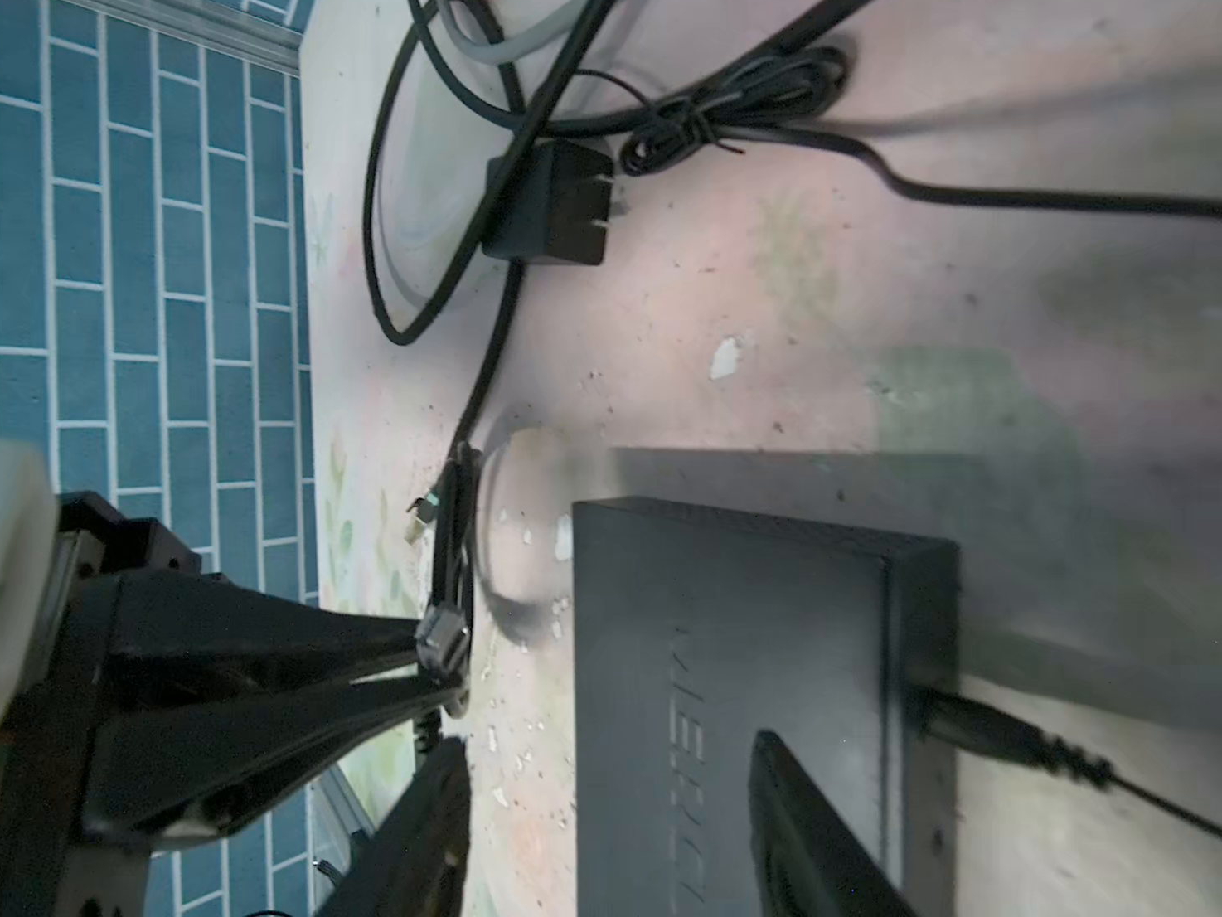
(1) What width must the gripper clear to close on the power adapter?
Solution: About 3.6 cm, judging by the image.
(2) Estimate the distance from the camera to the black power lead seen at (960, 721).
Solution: Looks like 10.0 cm.
